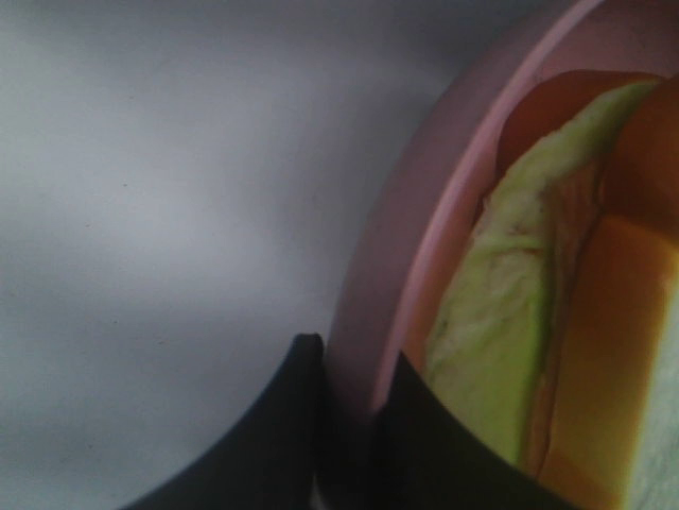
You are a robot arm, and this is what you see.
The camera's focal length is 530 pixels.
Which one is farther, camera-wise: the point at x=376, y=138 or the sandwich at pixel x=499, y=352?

point at x=376, y=138

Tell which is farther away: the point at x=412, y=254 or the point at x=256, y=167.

point at x=256, y=167

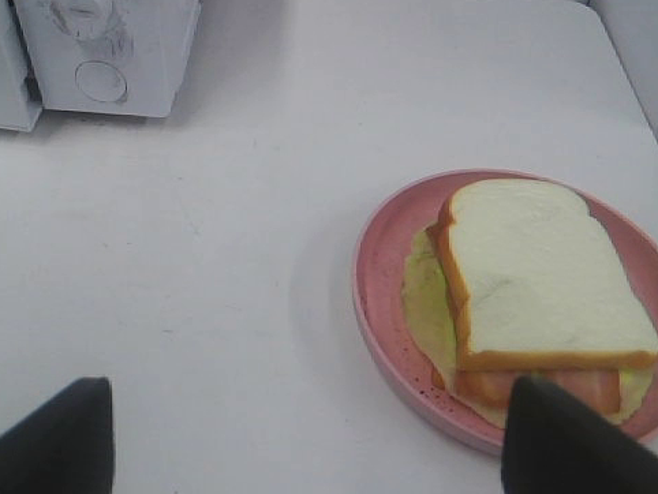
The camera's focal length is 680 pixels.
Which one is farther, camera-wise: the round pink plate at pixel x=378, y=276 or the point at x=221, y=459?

round pink plate at pixel x=378, y=276

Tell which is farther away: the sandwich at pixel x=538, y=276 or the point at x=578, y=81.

point at x=578, y=81

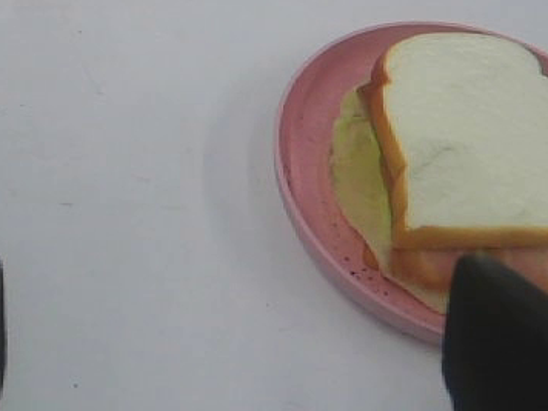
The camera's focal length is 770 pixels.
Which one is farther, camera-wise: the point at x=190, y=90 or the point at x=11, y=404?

point at x=190, y=90

